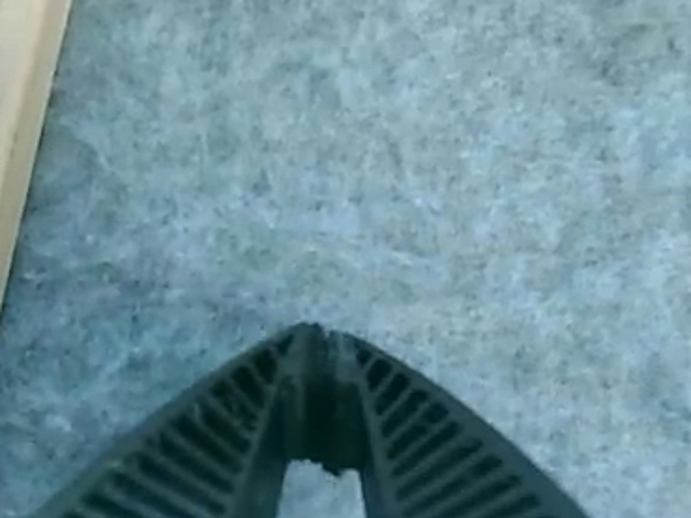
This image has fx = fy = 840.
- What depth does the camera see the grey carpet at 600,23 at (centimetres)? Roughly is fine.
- around 15 centimetres
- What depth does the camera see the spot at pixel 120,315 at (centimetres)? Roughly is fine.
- around 15 centimetres
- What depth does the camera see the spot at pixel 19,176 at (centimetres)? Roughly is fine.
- around 16 centimetres
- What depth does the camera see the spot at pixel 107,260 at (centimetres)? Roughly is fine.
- around 16 centimetres
